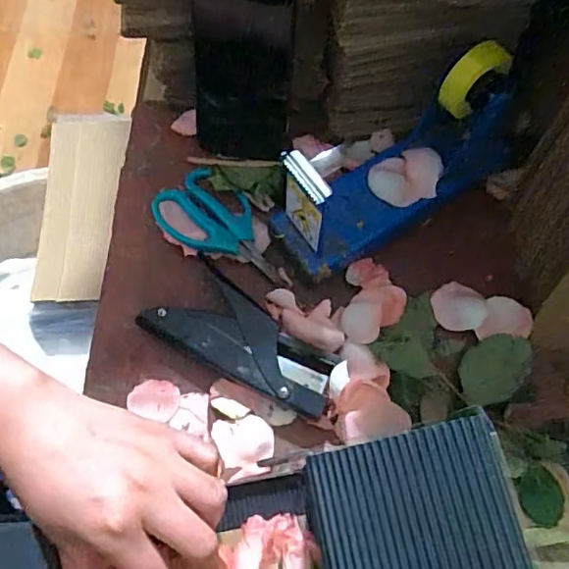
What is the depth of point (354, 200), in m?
0.381
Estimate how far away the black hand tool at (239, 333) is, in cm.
42.0
